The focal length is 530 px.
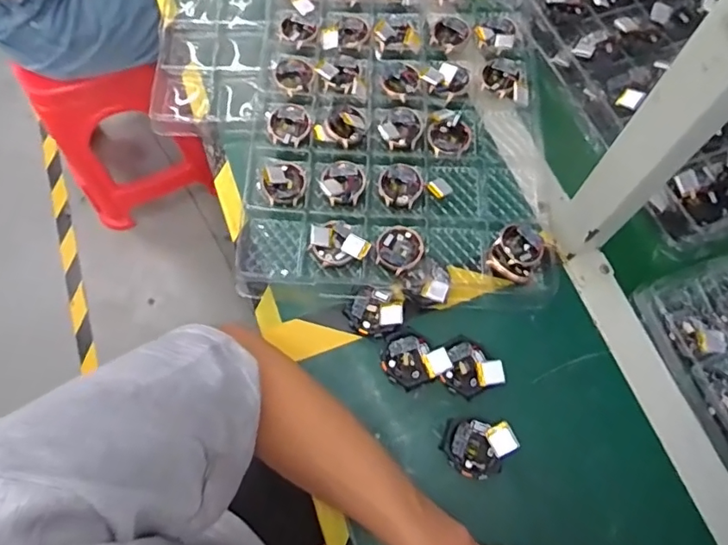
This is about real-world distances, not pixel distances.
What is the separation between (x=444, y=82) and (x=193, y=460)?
45.1 cm

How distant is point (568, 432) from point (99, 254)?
125.5 cm

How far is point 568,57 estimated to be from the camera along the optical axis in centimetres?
60.5

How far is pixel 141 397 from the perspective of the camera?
0.30m

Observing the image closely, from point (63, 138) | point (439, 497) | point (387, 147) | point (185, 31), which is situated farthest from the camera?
point (63, 138)

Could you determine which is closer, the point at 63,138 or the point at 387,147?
the point at 387,147

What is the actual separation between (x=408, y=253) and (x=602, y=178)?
18.0 cm

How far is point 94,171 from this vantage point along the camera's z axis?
1258 millimetres

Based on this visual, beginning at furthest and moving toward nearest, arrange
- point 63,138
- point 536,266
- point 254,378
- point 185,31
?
point 63,138 > point 185,31 > point 536,266 > point 254,378

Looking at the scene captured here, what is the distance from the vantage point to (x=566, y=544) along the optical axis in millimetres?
432

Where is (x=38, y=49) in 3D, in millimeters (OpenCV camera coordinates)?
(-563, -385, 910)

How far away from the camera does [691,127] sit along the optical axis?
0.33 metres

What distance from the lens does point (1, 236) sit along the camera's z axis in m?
1.77

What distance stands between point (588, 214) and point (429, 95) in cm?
21.9

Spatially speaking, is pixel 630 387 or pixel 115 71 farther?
pixel 115 71

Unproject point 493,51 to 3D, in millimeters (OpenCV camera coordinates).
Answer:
(147, -250, 596)

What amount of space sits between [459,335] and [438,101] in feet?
0.84

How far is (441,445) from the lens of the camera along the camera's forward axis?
1.492 ft

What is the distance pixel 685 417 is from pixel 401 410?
248 millimetres

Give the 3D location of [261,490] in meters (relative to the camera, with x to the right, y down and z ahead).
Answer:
(-0.126, 0.269, 0.651)

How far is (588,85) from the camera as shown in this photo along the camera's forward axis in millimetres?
592

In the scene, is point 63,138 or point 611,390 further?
point 63,138

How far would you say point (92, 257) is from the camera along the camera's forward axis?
1.35 m
